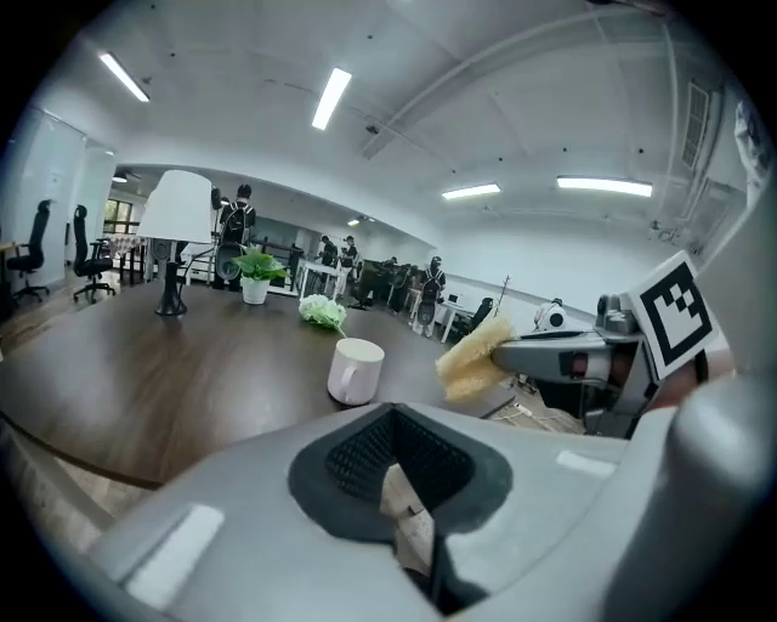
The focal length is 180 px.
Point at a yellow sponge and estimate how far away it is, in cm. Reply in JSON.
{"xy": [468, 372], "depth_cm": 18.2}
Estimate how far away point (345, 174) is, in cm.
313.3
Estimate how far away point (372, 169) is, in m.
3.34
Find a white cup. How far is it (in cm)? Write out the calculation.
Position in the image: (357, 361)
Opposite edges: (332, 366), (377, 378)
Apparent span = sqrt((377 - 332)**2 + (378 - 366)**2) = 47 px
Real span ~ 7.5 cm
Depth = focal length * real span / apparent span = 180 * 7.5 / 47 = 28.7 cm
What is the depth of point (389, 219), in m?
4.00
